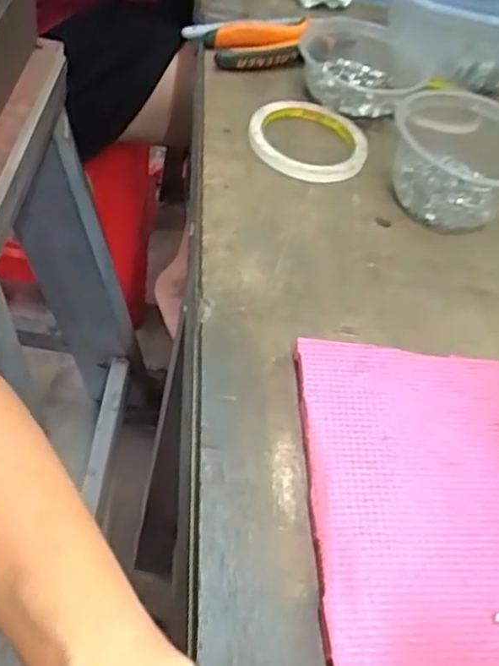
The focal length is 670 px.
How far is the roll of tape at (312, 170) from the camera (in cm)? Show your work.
Opposite edges: (249, 122), (365, 161)
Actual size ≈ 10.1 cm
Size in pixels = sqrt((365 - 249)^2 + (161 - 122)^2) = 122 px
Distance from the camera = focal length * actual size / size in pixels = 670 * 10.1 / 122 = 55.5 cm
